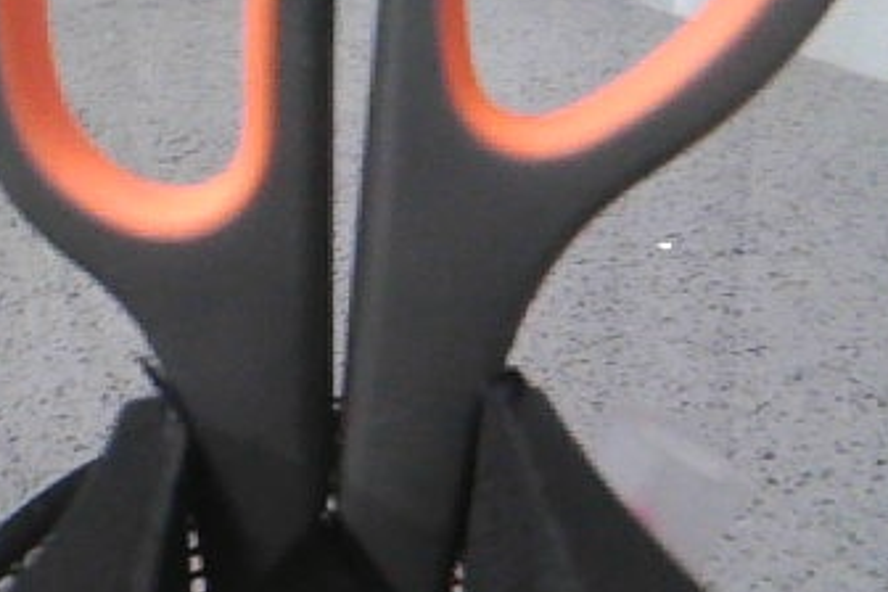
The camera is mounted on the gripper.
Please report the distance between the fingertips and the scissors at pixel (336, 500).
1 mm
